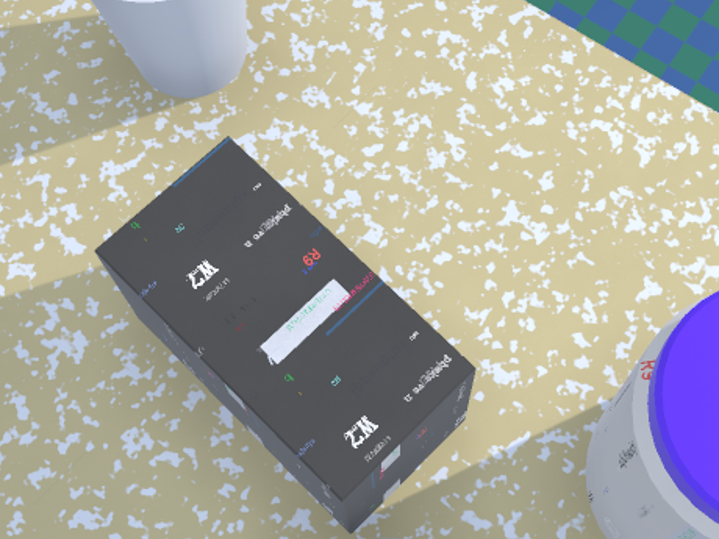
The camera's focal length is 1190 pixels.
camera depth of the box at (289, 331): 42.4 centimeters
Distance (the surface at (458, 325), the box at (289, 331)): 10.6 centimeters
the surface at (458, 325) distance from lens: 50.6 centimeters
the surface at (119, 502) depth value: 48.5 centimeters
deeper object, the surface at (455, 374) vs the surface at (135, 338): the surface at (135, 338)
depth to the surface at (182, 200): 44.3 centimeters
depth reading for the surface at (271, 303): 42.8 centimeters
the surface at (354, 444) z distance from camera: 40.9 centimeters
